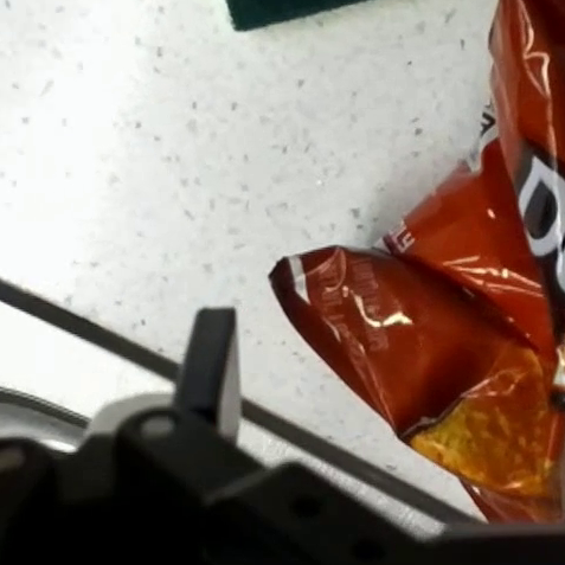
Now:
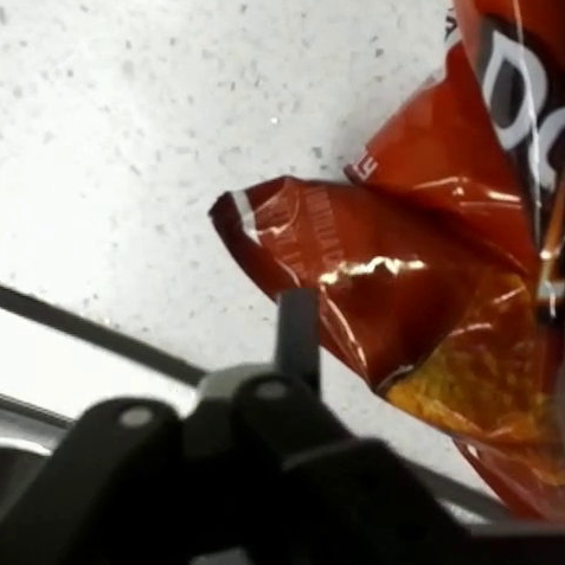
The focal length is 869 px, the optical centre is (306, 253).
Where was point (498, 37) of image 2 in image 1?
[536, 161]
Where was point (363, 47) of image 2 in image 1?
[404, 126]
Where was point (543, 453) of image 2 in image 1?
[542, 504]
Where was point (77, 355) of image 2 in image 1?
[122, 373]
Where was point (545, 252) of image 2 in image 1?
[563, 346]
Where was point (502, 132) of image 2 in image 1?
[533, 240]
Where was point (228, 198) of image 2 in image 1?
[285, 262]
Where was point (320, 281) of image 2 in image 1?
[359, 340]
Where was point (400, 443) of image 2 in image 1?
[406, 470]
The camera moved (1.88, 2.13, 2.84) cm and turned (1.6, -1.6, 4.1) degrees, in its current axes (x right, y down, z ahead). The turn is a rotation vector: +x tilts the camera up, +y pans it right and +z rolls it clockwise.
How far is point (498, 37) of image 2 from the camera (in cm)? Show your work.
Match in image 1: (536, 161)
Lens distortion: small
Corrected for the turn = (536, 161) rotated by (-1.6, 1.6, -4.1) degrees = (555, 168)
Parallax in y = 168 - 37 = 131 px
Pixels from centre = 168 - 253 = -85 px
Depth = (focal length · move down - pixels from centre · move ahead) / parallax = (869 · 2.13 - (-85) · 2.84) / 131 = (1850.97 - (-241.4)) / 131 = 2092.37 / 131 = 16.0 cm
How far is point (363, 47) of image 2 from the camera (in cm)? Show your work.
Match in image 1: (404, 126)
Lens distortion: small
Corrected for the turn = (404, 126) rotated by (-1.6, 1.6, -4.1) degrees = (420, 143)
Parallax in y = 143 - 47 = 96 px
Pixels from centre = 143 - 253 = -110 px
Depth = (focal length · move down - pixels from centre · move ahead) / parallax = (869 · 2.13 - (-110) · 2.84) / 96 = (1850.97 - (-312.4)) / 96 = 2163.37 / 96 = 22.5 cm
